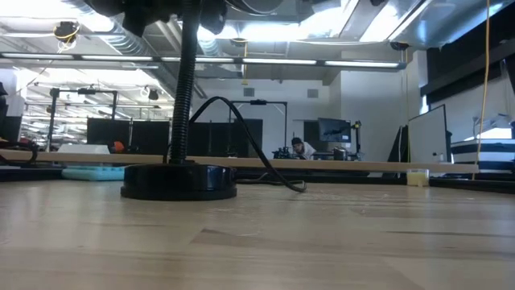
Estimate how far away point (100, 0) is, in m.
0.42
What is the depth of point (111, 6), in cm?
43.7
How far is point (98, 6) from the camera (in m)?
0.43
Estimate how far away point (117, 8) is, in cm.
45.0
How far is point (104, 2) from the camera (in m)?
0.42
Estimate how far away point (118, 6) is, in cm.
44.9
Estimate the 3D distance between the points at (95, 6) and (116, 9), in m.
0.03
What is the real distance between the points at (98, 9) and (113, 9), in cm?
2.3
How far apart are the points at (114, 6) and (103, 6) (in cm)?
1.7
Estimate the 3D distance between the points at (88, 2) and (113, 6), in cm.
4.1
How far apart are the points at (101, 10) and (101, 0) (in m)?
0.03
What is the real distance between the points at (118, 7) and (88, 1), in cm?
4.6
